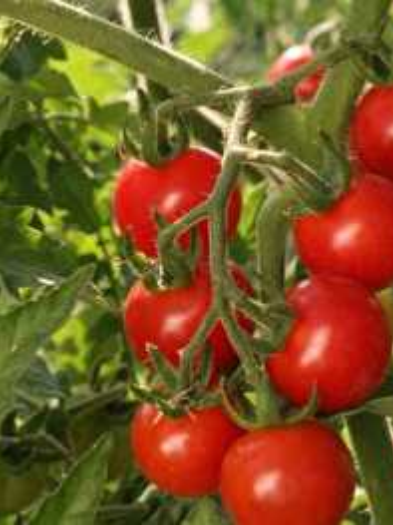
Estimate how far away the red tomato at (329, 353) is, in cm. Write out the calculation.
Opposite edges: (328, 275), (328, 413)
Actual size ≈ 3.2 cm
Size in the image = 413 - 275 = 138 px
Focal length ≈ 2720 px
Depth = focal length · actual size / size in the image = 2720 · 3.2 / 138 = 63.1 cm
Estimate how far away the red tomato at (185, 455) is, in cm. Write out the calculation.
Opposite edges: (130, 431), (241, 431)
Actual size ≈ 2.7 cm
Size in the image = 241 - 130 = 111 px
Depth = focal length · actual size / size in the image = 2720 · 2.7 / 111 = 66.2 cm
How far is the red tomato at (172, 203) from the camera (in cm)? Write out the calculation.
Opposite edges: (111, 202), (241, 202)
Actual size ≈ 3.1 cm
Size in the image = 241 - 111 = 130 px
Depth = focal length · actual size / size in the image = 2720 · 3.1 / 130 = 64.9 cm
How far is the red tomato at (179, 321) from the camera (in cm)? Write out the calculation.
Opposite edges: (129, 290), (250, 290)
Actual size ≈ 2.9 cm
Size in the image = 250 - 129 = 121 px
Depth = focal length · actual size / size in the image = 2720 · 2.9 / 121 = 65.2 cm
